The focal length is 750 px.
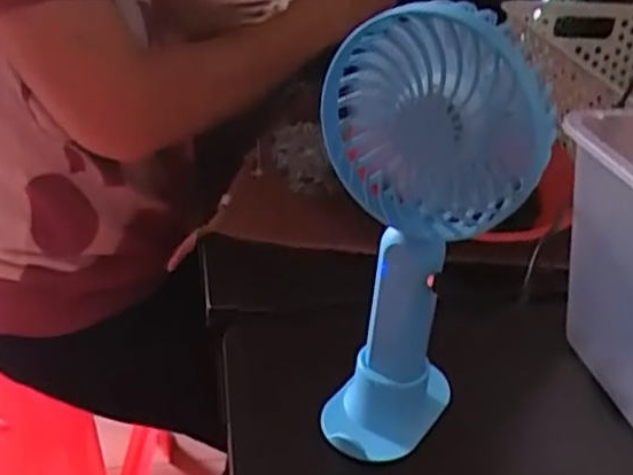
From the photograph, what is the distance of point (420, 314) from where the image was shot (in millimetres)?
382

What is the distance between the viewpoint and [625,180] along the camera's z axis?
15.12 inches

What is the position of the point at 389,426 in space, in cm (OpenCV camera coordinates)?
(3.9, 10.0, 39.8)

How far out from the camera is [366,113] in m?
0.362

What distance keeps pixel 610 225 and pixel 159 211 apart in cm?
50.7

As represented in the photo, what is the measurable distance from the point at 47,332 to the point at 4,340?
56 millimetres

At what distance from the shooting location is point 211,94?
0.713 m

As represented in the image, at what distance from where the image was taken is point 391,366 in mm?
401

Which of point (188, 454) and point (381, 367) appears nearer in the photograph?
point (381, 367)

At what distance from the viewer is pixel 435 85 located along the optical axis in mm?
319

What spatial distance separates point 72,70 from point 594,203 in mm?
402

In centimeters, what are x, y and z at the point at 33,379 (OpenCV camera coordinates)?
(-29.5, 14.8, 79.2)

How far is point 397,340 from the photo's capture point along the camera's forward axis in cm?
39.3

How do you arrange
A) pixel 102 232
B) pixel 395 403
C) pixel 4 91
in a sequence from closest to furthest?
pixel 395 403, pixel 4 91, pixel 102 232

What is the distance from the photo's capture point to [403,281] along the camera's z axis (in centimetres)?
36.8

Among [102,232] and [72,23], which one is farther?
[102,232]

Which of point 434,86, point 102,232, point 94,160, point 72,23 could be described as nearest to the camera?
point 434,86

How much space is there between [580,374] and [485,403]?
6.4cm

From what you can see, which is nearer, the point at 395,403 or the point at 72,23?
the point at 395,403

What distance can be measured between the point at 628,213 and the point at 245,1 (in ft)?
2.152

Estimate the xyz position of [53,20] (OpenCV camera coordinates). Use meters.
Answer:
(-0.185, -0.153, 0.533)

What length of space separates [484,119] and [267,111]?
479 millimetres

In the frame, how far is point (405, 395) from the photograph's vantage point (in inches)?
15.51
